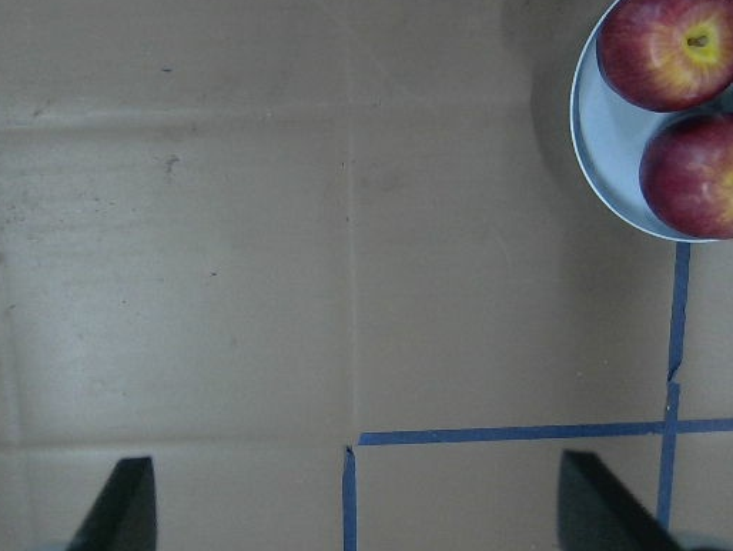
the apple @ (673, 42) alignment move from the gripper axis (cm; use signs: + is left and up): [-19.2, 13.9]
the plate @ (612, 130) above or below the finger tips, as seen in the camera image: above
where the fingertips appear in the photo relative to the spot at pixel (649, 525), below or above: above
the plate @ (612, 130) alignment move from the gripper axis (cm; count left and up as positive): [-19.1, 9.3]
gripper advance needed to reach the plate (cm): 28.9
